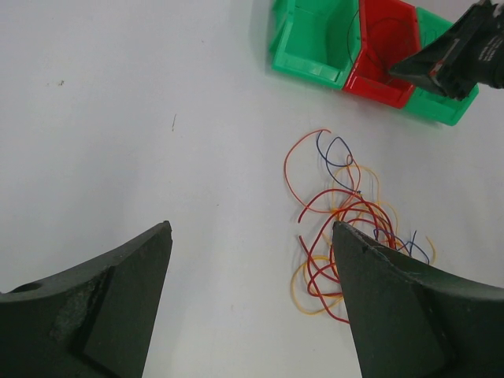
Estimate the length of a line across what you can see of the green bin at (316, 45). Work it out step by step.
True size ≈ 13.4 cm
Opposite edges: (271, 44), (360, 44)
Size in pixels = 360 - 271 = 89 px
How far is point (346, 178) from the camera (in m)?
0.476
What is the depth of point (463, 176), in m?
0.569
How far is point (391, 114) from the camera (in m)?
0.552
